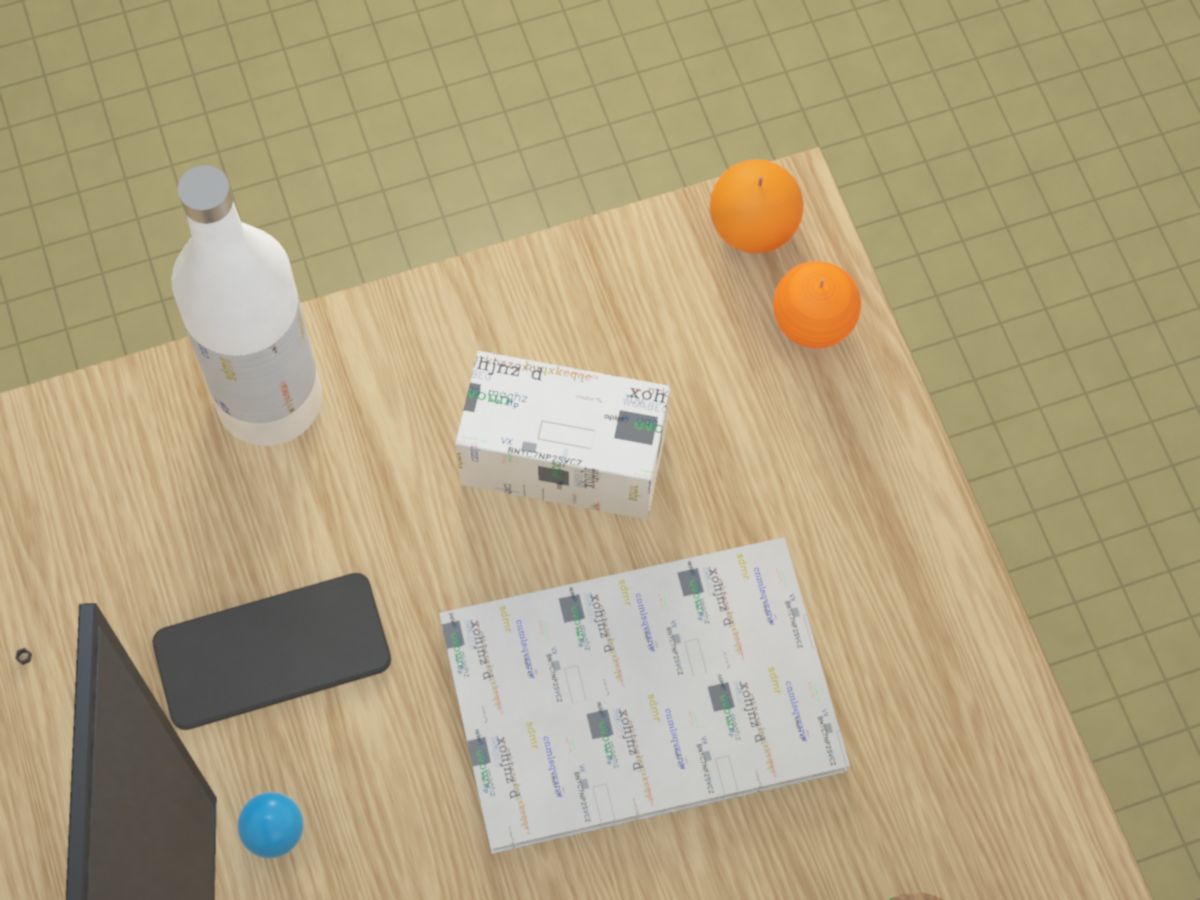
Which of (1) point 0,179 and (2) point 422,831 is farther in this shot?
(1) point 0,179

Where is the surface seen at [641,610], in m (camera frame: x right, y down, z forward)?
(0.028, 0.109, 1.500)

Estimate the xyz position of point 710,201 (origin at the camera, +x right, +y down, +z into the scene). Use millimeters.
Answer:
(80, -180, 1600)

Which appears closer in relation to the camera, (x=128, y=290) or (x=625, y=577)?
(x=625, y=577)

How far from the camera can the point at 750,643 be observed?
1492 millimetres

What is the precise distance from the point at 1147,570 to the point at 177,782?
1.359 meters

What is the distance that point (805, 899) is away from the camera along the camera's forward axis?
1.440 meters

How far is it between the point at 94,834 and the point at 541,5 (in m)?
1.734

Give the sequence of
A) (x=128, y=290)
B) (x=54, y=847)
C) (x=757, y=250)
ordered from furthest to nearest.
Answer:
(x=128, y=290), (x=757, y=250), (x=54, y=847)

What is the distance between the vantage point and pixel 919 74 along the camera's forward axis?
254.6 centimetres

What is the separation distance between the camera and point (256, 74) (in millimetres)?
2537

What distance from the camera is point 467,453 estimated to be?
4.900 ft

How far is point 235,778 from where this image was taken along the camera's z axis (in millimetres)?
1468

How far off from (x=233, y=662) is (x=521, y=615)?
197mm

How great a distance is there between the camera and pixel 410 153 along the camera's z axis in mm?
2498

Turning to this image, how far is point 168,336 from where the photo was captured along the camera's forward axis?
2406 mm

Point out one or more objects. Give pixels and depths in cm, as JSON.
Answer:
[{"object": "box", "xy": [562, 434], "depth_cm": 148.5}, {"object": "phone", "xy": [271, 651], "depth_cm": 149.3}]

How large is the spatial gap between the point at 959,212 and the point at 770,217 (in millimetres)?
952
